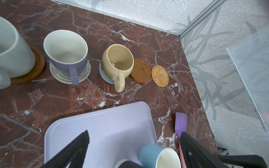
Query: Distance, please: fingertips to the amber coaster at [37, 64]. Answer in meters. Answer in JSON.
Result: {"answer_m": 0.319}
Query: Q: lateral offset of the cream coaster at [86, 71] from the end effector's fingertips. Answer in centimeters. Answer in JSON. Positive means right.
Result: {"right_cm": -15.3}
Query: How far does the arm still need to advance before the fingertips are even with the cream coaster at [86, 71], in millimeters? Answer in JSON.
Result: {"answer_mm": 232}
